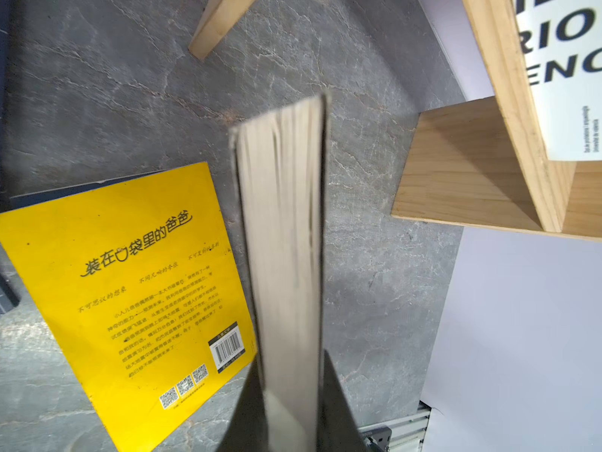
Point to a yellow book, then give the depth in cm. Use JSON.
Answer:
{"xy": [138, 293], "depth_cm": 19.9}

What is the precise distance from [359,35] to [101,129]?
0.351 m

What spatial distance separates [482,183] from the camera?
382mm

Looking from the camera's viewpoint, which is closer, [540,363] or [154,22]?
[154,22]

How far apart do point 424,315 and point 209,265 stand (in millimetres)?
554

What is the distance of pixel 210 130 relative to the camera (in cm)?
24.7

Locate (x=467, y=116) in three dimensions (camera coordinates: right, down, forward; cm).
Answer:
(27.0, -16.7, 43.1)

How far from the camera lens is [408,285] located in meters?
0.547

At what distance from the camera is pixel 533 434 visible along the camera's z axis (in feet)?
1.896

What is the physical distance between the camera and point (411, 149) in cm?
48.5

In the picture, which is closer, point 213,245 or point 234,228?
point 213,245

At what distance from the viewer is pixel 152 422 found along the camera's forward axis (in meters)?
0.216

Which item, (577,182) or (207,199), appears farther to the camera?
(577,182)

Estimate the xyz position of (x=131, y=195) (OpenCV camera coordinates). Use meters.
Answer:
(-0.131, -0.022, 0.188)

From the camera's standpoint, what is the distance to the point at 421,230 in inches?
21.87

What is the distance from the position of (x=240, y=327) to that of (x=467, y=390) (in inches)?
26.12

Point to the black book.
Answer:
(283, 234)

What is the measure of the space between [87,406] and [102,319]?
8.9cm

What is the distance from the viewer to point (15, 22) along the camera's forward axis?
0.156 metres
